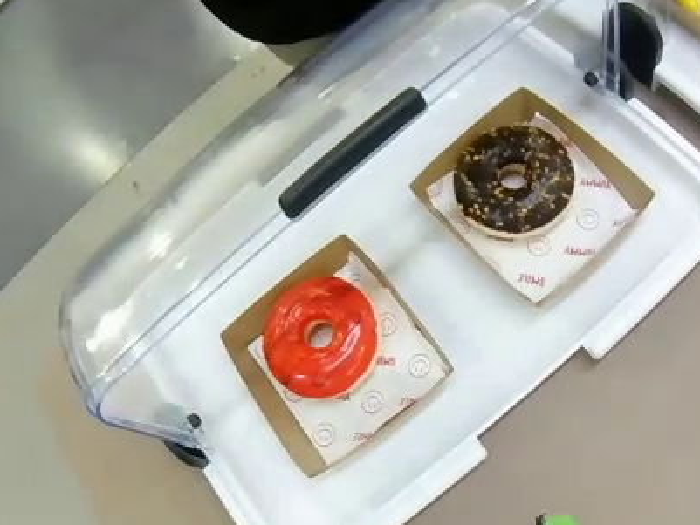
> If the arm must grab whichever item is horizontally nearer the left edge of the image, which does it take, the chocolate donut @ [522, 150] or the red-glazed donut @ [325, 372]?
The red-glazed donut.
> If a gripper meant to grasp the rightmost of the chocolate donut @ [522, 150] or the red-glazed donut @ [325, 372] in the image slipped onto the other one, which did it end up grasping?
The red-glazed donut.
